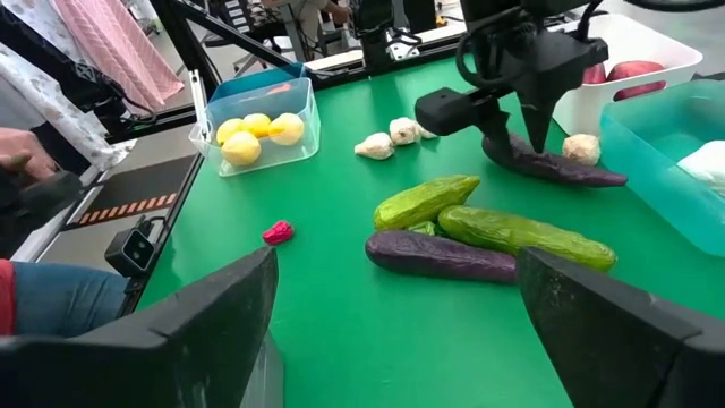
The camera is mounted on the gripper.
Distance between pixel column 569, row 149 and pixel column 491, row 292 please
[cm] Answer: 22.4 centimetres.
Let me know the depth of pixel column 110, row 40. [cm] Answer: 255.0 centimetres.
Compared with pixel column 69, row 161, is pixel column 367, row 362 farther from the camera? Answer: Nope.
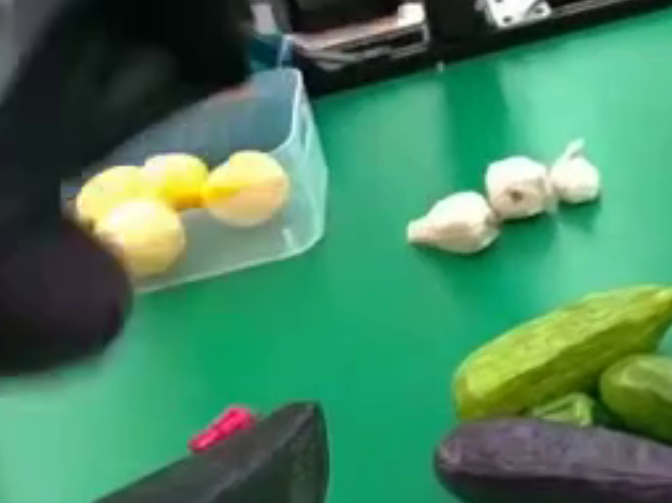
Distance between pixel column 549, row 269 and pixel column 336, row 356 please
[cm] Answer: 14.4 centimetres.
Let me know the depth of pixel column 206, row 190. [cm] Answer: 65.7 centimetres.
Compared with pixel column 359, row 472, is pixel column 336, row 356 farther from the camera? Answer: Yep.
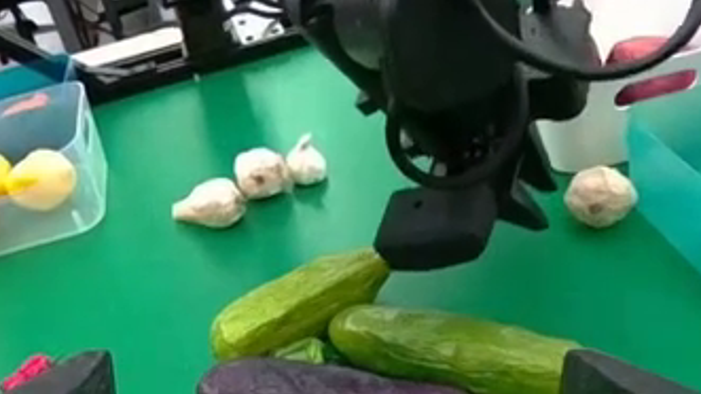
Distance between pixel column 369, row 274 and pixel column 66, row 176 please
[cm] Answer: 30.6 centimetres.
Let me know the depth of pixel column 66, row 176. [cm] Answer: 58.1 centimetres.
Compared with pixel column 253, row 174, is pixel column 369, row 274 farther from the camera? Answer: Nope.
